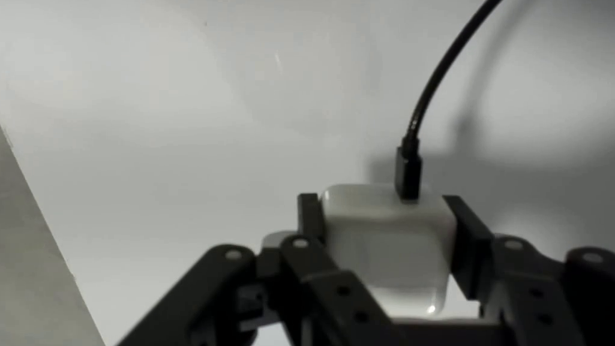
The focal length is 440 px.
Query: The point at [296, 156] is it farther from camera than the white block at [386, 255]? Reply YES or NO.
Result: YES
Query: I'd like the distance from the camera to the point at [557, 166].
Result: 204 millimetres
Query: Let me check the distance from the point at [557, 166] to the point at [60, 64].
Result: 236 millimetres
